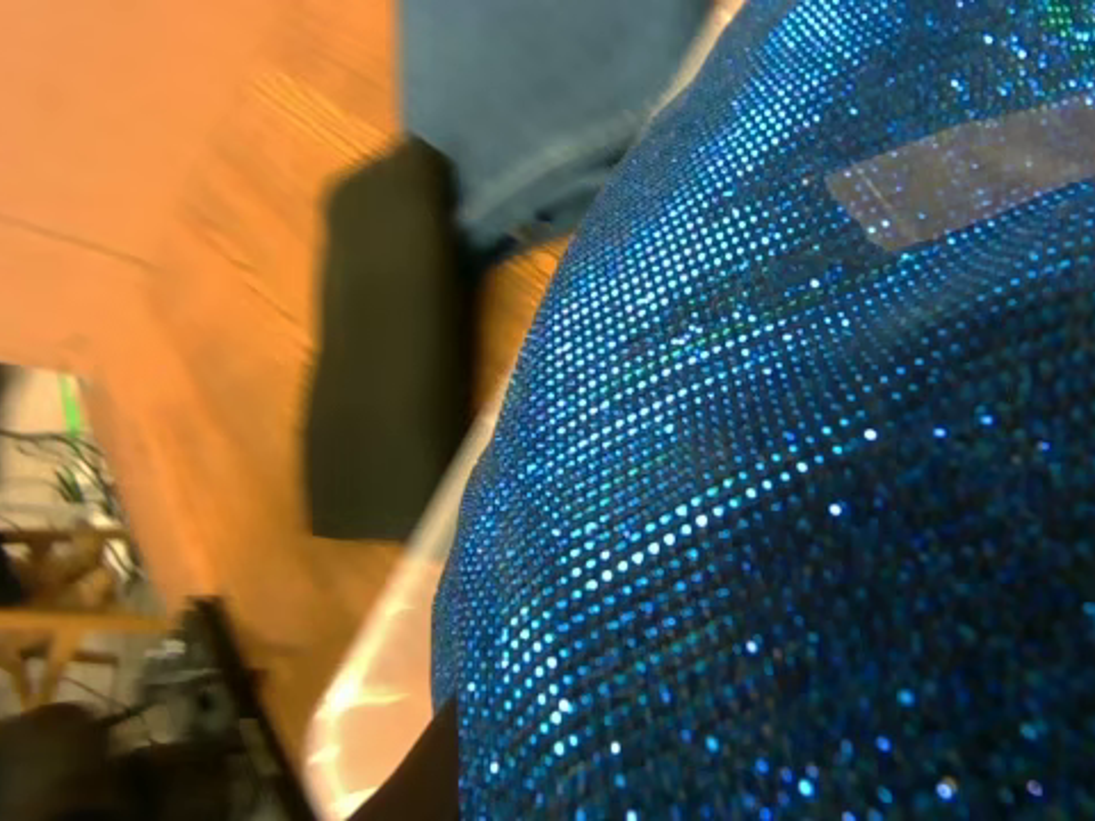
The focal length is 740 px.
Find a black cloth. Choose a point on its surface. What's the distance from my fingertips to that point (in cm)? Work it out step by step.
Where the fingertips would meet: at (596, 679), depth: about 9.5 cm
Black cloth: at (393, 379), depth: about 43.8 cm
Forward = object depth - fingertip depth = 43.8 - 9.5 = 34.3 cm
Right of the fingertips: about -12.1 cm
Down from the fingertips: about -5.1 cm
Straight-line distance = sqrt(forward^2 + right^2 + down^2) = sqrt(34.3^2 + (-12.1)^2 + (-5.1)^2) = 36.7 cm
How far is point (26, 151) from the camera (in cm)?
72.3
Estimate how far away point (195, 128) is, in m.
0.778
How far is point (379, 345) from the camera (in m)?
0.447
